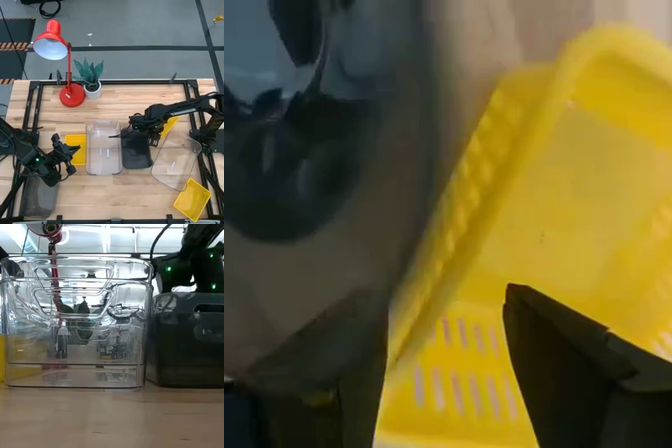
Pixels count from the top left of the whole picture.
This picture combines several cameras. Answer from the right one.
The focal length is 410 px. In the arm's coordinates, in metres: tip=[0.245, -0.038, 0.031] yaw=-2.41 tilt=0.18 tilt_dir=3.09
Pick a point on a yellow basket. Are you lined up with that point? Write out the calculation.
Yellow basket: at (615, 224)
Where the gripper would land: (430, 227)
Gap right in the picture ≈ 0.073 m
Gap up in the picture ≈ -0.005 m
Picture right, in the arm's axes = (cos(yaw), sin(yaw)) = (cos(-2.41), sin(-2.41)) = (-0.744, -0.668)
Picture up, in the arm's axes = (-sin(yaw), cos(yaw)) = (0.668, -0.744)
Move = gap right × picture right + gap up × picture up = 0.073 × (-0.744, -0.668) + (-0.005) × (0.668, -0.744) = (-0.058, -0.045) m
Goal = tip + move = (0.245, -0.038) + (-0.058, -0.045) = (0.187, -0.083) m
Length of the move = √((-0.058)² + (-0.045)²) = 0.073 m
Lined up (within 0.02 m)? 0.073 ≥ 0.02, so no
